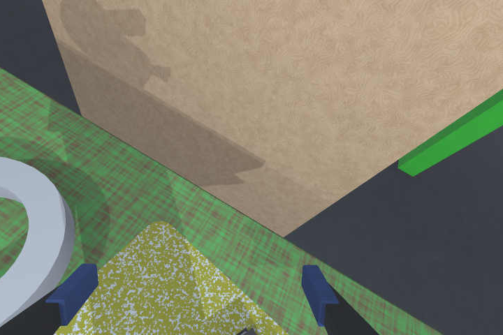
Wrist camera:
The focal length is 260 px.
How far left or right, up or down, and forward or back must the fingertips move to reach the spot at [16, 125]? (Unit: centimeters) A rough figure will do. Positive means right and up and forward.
(-17, +5, +14)
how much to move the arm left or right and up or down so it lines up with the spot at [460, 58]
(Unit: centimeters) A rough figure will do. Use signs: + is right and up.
(+31, +13)
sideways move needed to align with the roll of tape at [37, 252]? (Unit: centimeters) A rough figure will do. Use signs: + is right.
-10
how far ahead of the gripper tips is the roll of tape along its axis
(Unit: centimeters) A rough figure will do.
6
